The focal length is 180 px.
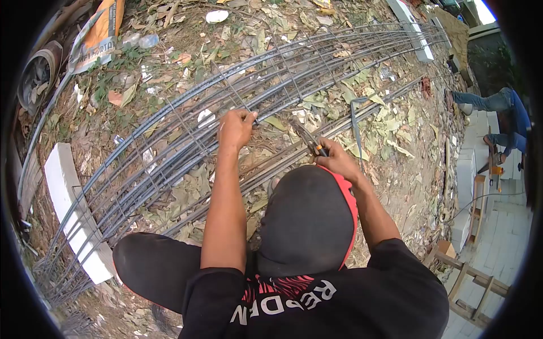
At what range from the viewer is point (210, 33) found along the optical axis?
1.621 feet

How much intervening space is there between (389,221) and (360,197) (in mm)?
97

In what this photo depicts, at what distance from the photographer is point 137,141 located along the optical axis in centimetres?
46.2

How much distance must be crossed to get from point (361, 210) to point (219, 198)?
329 millimetres

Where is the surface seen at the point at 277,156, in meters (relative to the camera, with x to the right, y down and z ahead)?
(0.018, -0.041, 0.585)

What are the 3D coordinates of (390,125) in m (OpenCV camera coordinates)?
(0.589, -0.216, 0.701)

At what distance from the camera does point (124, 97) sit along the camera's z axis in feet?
1.410

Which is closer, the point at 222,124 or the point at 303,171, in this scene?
the point at 303,171

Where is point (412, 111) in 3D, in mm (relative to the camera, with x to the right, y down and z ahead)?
(843, -345, 754)

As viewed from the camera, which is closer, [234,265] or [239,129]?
[234,265]

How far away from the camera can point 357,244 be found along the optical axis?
66.5 cm

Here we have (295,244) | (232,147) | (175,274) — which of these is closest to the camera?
(295,244)

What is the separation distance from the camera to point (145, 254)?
7.72 inches

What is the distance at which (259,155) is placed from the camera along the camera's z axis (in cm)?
57.4

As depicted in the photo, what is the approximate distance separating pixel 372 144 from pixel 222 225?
0.685m

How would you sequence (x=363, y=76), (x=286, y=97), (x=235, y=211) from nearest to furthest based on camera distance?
(x=235, y=211), (x=286, y=97), (x=363, y=76)

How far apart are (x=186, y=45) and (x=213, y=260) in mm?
705

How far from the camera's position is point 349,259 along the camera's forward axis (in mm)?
666

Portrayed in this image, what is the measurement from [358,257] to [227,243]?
68.9 cm

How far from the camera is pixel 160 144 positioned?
0.496 m

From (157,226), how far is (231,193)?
407 mm

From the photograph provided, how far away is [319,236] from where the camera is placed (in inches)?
6.48

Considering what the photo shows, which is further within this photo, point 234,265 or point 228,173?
point 228,173
